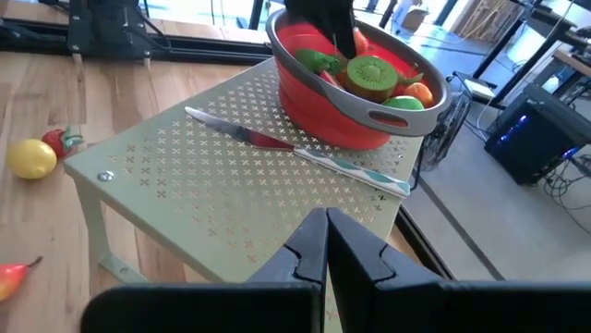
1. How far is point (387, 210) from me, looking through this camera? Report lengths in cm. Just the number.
27.5
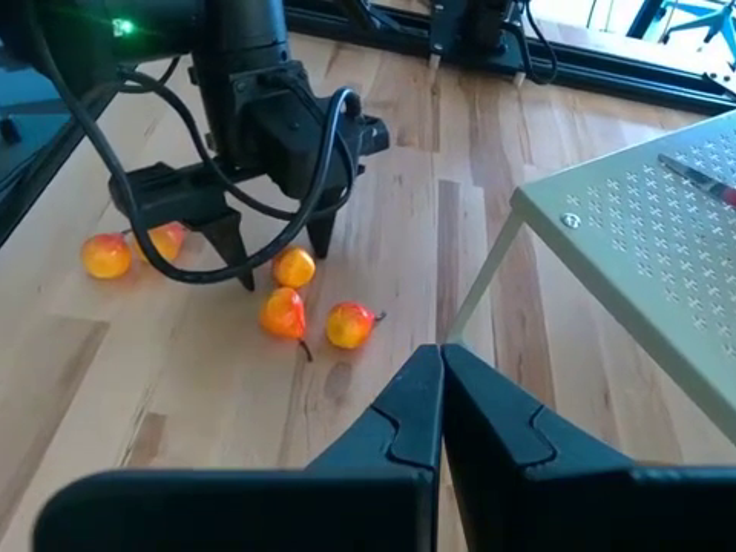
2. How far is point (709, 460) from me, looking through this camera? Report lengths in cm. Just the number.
32.8
